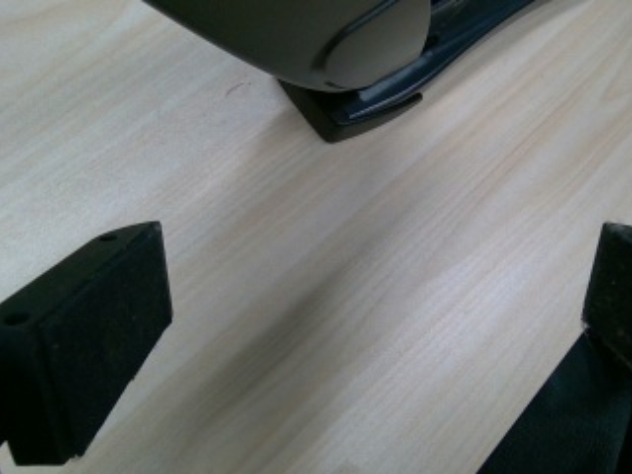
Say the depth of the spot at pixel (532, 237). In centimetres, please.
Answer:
18.8 centimetres
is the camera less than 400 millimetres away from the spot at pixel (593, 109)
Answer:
yes
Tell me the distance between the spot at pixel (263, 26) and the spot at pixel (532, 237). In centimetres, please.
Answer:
15.4 centimetres
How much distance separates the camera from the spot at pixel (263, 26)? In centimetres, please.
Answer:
8.9 centimetres
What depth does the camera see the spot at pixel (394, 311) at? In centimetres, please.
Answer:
17.1 centimetres
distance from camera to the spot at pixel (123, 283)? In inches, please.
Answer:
3.1 inches
